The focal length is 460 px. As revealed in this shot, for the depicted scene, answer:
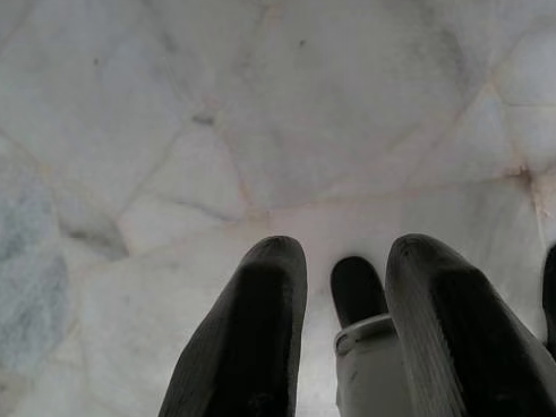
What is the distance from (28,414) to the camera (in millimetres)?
737

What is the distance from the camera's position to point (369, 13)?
2.141 ft

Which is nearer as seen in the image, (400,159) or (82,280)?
(400,159)

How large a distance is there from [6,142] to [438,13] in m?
0.68

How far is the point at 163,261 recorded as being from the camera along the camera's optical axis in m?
0.70

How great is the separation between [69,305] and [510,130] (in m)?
0.70

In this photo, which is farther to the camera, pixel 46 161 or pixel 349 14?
pixel 46 161

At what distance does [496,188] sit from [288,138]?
0.30 meters

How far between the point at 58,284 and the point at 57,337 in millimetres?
81

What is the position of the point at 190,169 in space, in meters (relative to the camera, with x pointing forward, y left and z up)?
(0.695, 0.128, 0.058)

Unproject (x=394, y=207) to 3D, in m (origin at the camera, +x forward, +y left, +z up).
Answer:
(0.637, -0.164, 0.001)

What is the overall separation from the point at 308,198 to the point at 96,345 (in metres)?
0.39

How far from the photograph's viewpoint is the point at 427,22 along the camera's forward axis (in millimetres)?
638

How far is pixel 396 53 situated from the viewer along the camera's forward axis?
644 mm

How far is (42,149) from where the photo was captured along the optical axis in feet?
2.44

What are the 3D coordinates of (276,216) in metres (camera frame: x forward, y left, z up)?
(0.669, 0.001, -0.012)

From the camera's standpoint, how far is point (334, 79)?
0.66 metres

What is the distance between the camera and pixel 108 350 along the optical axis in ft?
2.35

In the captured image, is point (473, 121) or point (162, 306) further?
point (162, 306)

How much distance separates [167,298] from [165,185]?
169 millimetres

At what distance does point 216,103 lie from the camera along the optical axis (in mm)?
690
